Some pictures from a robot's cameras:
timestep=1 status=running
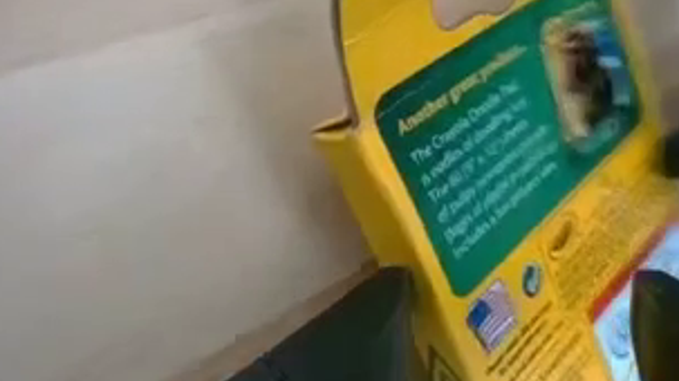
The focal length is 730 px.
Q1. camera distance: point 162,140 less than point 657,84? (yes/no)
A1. Yes

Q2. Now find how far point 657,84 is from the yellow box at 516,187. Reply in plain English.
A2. Around 0.059 m, point to point.

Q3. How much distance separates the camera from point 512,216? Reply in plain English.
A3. Somewhere near 0.115 m.

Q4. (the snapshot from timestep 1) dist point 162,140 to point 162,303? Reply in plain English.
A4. I'd say 0.021 m.

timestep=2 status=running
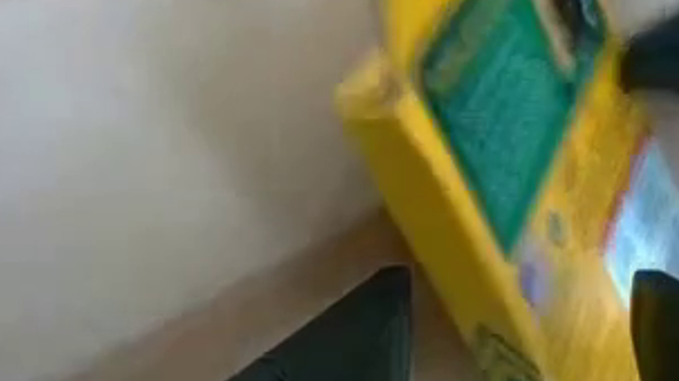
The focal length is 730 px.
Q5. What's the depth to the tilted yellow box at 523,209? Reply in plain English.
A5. The camera is 0.103 m from the tilted yellow box at 523,209.

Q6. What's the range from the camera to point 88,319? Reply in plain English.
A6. Maybe 0.092 m.

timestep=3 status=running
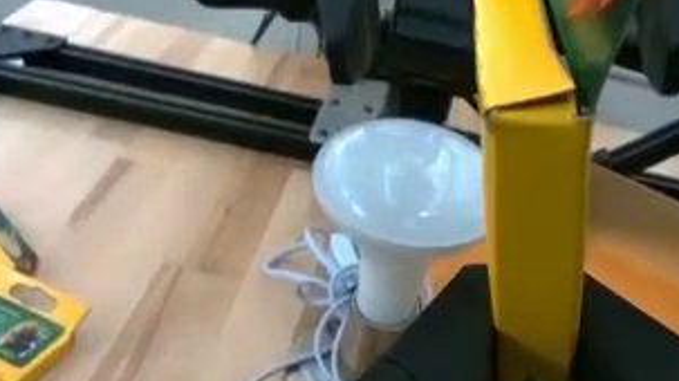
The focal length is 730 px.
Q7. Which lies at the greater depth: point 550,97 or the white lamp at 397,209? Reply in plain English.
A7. The white lamp at 397,209 is deeper.

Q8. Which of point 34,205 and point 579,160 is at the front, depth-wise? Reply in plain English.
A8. Point 579,160 is closer to the camera.

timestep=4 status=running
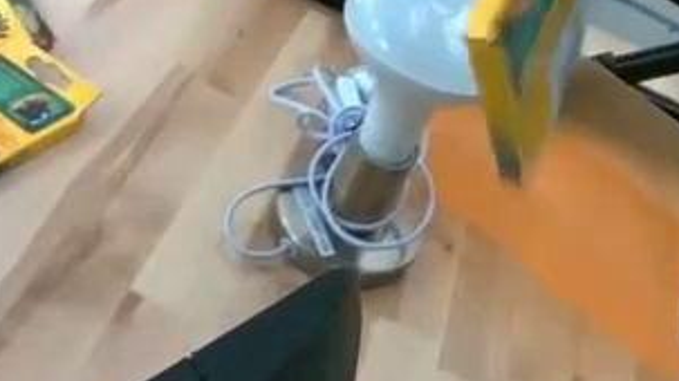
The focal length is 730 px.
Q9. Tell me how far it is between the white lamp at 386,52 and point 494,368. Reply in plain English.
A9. Close to 0.209 m.

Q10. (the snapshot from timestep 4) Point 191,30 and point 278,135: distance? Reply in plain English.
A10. My estimate is 0.114 m.

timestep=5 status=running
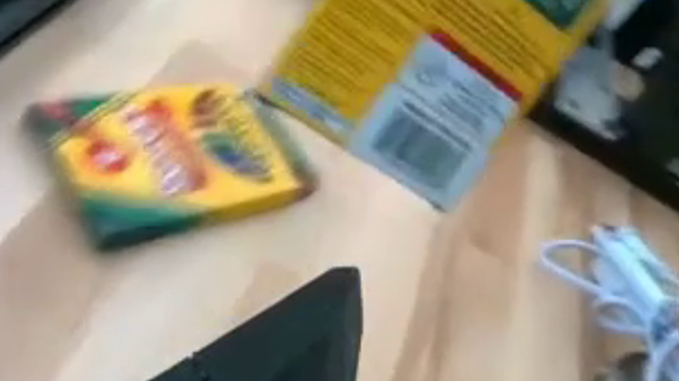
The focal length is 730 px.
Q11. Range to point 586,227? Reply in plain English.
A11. It's about 0.460 m away.

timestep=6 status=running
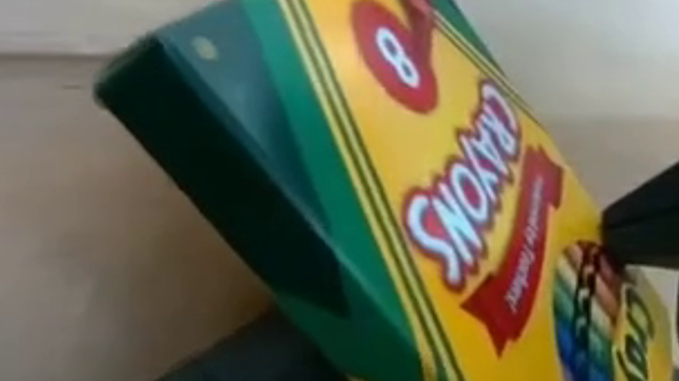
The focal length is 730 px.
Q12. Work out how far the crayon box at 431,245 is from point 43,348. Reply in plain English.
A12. About 0.046 m.

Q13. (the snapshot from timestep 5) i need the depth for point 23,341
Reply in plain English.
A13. About 0.267 m from the camera.

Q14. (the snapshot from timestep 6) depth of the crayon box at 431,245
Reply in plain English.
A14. About 0.084 m from the camera.

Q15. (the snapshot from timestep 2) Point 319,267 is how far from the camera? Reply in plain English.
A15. That's 0.109 m.

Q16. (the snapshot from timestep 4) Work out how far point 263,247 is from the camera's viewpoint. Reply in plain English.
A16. Its depth is about 0.447 m.

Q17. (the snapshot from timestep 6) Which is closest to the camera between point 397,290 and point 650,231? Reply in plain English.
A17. It looks like point 397,290 is nearer.

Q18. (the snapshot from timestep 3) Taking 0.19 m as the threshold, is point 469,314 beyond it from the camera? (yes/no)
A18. No

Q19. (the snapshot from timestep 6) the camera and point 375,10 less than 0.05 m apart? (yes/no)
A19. No

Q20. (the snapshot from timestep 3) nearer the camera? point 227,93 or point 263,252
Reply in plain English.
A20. The closer one is point 263,252.

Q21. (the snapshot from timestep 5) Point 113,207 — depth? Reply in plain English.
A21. It's about 0.304 m away.

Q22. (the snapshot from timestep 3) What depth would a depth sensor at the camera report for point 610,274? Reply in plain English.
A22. Around 0.550 m.

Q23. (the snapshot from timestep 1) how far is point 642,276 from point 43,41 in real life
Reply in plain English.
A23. Close to 0.084 m.

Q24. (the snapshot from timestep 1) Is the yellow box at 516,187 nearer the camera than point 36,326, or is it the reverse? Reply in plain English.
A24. Point 36,326, by the look of it.

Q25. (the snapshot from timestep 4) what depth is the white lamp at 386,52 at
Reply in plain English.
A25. 0.341 m, roughly.

